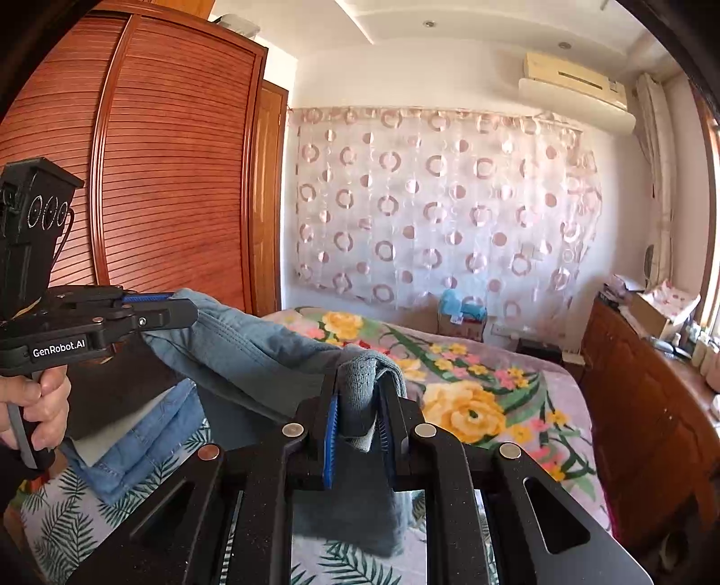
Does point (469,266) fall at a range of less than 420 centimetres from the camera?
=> yes
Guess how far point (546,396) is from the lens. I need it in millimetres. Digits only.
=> 854
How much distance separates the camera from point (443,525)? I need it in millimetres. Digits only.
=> 45
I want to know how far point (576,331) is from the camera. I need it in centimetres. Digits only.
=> 148.1
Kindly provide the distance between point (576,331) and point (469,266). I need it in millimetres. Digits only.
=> 886
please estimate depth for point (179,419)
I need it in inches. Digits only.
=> 12.9
